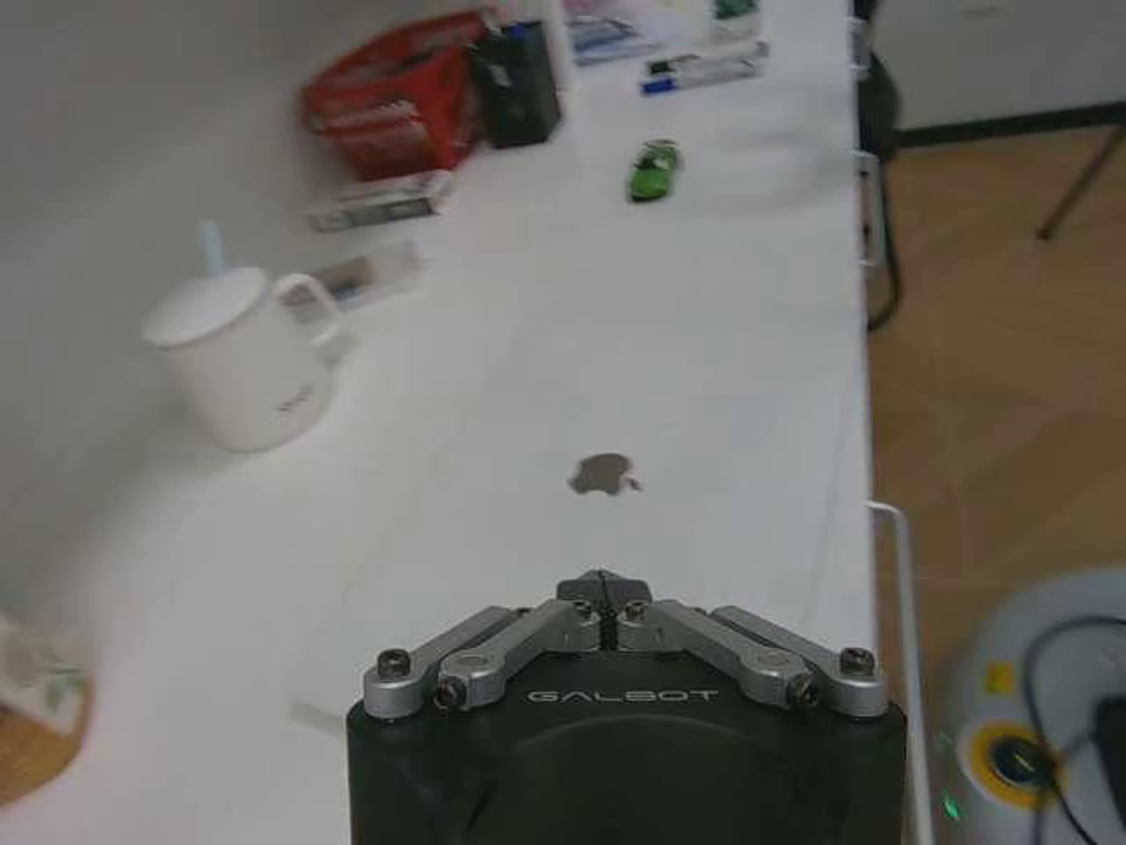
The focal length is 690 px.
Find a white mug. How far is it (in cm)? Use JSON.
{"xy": [252, 374], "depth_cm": 43.1}
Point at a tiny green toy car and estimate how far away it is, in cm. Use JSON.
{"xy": [658, 162], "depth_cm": 61.4}
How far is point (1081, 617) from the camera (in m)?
0.827
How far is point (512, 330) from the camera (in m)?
0.490
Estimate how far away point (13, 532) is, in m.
0.453
